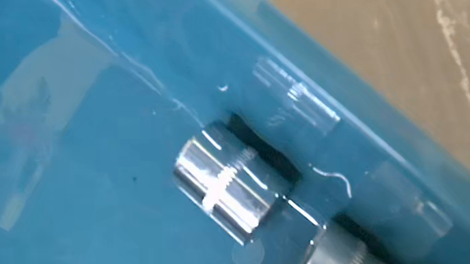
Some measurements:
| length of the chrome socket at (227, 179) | 2.6 cm. |
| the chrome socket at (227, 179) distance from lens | 11.0 cm. |
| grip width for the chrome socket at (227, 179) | 1.8 cm. |
